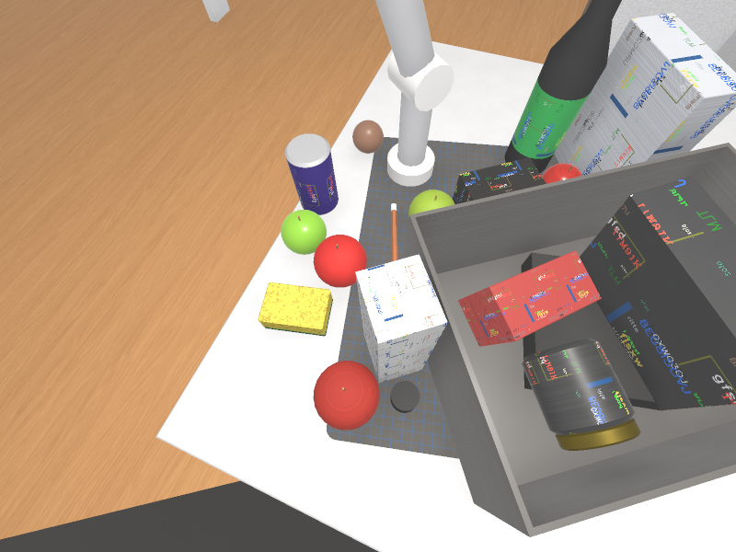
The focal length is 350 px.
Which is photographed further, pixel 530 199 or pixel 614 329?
pixel 614 329

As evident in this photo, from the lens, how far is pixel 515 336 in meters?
0.36

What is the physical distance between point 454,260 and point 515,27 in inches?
78.55

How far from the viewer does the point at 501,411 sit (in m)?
0.45

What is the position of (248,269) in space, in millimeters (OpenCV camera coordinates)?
(-432, -25, 1262)

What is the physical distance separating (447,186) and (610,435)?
1.419 ft

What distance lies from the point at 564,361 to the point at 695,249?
0.15 m

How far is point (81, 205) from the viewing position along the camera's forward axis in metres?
1.42

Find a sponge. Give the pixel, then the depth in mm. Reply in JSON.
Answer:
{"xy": [296, 308], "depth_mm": 486}

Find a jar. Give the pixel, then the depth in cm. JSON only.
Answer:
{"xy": [580, 396], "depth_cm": 34.3}

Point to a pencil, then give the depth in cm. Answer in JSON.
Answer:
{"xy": [394, 232], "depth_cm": 56.7}

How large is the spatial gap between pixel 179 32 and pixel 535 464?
2519 mm

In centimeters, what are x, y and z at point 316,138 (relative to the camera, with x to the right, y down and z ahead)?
(-7.6, -20.2, 51.1)

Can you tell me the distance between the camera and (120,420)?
3.434ft

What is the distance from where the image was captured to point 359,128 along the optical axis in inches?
24.17

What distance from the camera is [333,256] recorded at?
0.48 metres

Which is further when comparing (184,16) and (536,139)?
(184,16)

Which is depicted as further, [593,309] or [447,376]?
[593,309]

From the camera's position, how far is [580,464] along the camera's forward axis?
420mm

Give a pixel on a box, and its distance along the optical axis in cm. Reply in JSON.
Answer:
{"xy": [650, 98], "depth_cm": 43.7}

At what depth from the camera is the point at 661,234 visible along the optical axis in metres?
0.33
